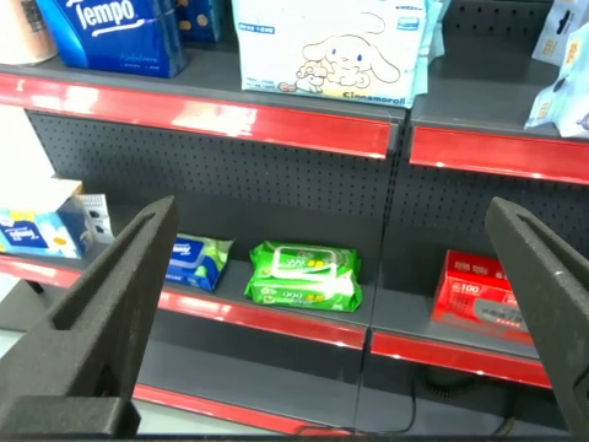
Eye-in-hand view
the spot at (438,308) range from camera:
0.69 m.
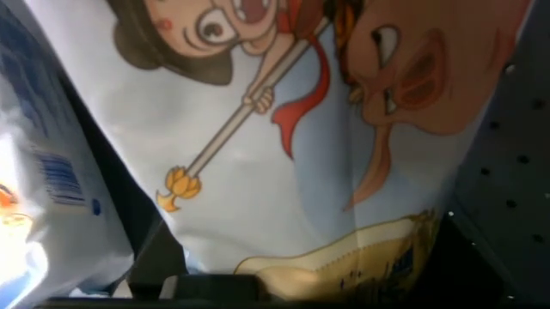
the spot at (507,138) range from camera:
0.18 m.
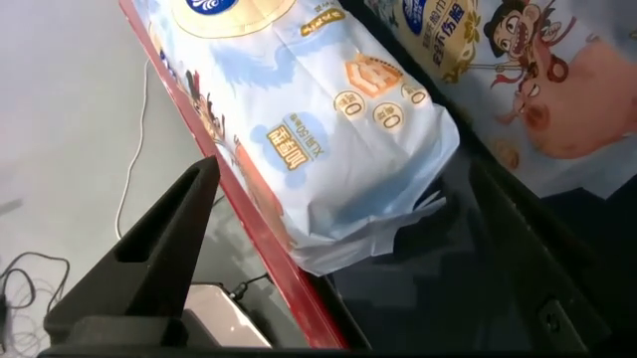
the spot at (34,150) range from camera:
1.25 m.
